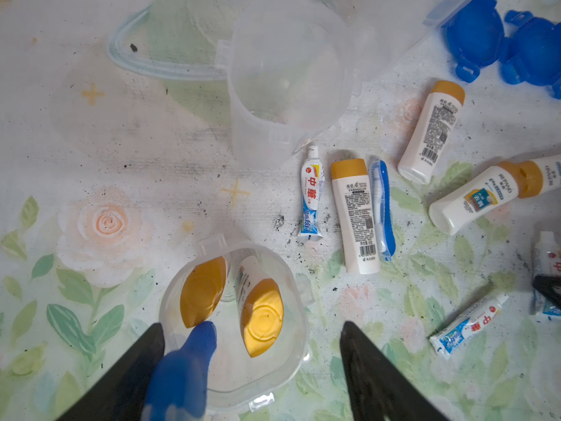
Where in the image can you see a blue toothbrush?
(188, 350)

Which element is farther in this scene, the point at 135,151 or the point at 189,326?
the point at 135,151

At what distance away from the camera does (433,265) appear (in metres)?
0.31

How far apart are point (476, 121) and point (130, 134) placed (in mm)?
429

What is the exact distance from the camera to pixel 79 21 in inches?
9.19

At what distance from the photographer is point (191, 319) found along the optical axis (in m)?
0.13

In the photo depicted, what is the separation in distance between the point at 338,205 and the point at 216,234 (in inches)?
5.46

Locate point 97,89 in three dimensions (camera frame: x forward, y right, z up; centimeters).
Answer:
(23.5, -20.1, 12.4)

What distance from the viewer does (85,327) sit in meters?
0.22

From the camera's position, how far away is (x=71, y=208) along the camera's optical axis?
8.81 inches

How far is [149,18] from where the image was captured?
0.25m

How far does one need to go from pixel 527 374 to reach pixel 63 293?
54.3 cm

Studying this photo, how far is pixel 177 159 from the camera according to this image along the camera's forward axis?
0.25 meters

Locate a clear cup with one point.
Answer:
(298, 327)

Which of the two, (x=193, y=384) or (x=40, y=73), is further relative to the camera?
(x=40, y=73)

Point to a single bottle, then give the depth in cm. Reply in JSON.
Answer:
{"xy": [356, 218], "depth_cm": 26.3}

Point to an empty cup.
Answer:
(290,91)

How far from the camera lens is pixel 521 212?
1.122ft

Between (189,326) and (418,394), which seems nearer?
(418,394)

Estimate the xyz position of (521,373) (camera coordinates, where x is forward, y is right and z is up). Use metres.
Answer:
(0.329, 0.291, -0.186)

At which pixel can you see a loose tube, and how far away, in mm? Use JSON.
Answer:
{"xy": [468, 323], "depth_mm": 300}

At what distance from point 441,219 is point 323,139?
161 millimetres
